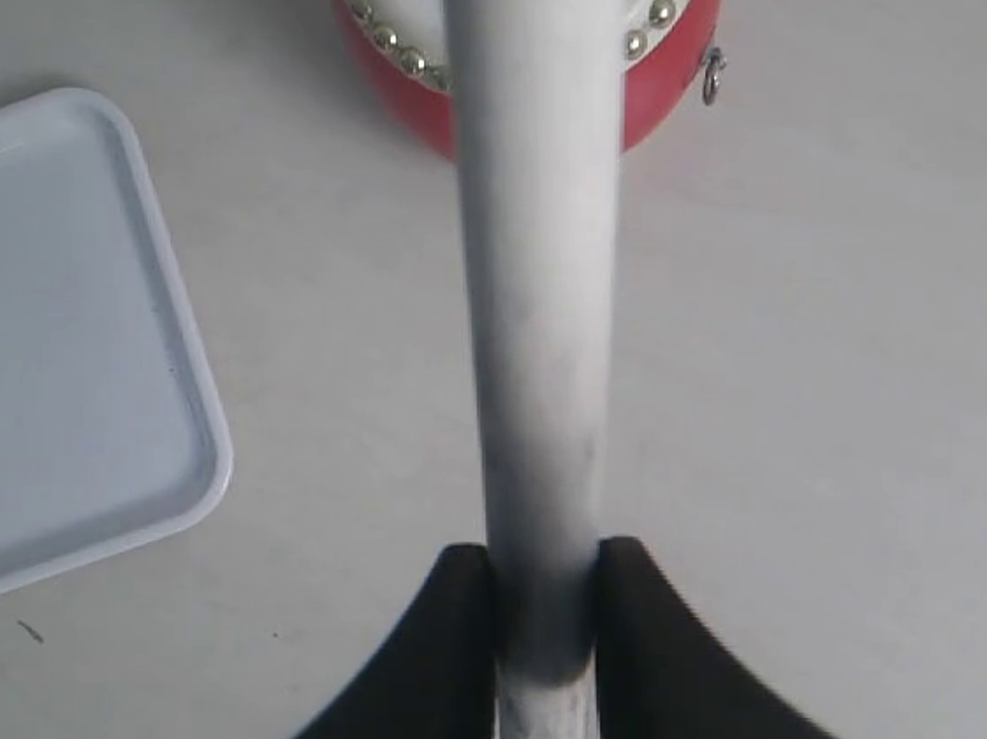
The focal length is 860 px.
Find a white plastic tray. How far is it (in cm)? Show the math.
Location: (97, 431)
Opposite edges: (99, 95), (99, 558)
Apparent span = 558 - 95 = 463 px
Physical span: about 19.5 cm
Distance from the camera = focal length * physical span / apparent span = 860 * 19.5 / 463 = 36.2 cm
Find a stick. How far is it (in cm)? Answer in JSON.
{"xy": [535, 48], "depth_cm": 6.9}
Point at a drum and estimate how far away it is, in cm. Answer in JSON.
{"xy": [391, 18], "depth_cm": 26.9}
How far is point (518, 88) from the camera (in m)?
0.071
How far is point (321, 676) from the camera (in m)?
0.360
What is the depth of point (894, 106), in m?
0.357
